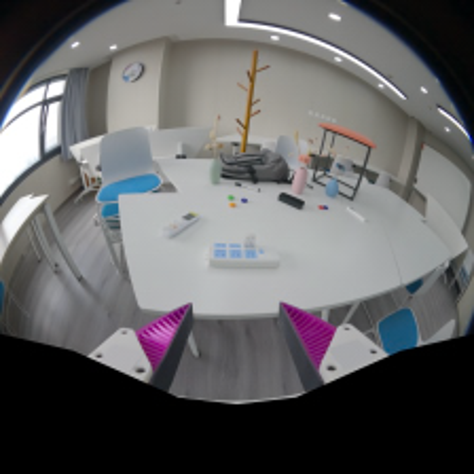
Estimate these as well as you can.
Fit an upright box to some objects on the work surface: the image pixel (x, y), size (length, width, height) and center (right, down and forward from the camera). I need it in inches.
1. white remote control: [221, 254]; [8.1, 2.9, 1.3]; [0.8, 2.5, 22.2] in

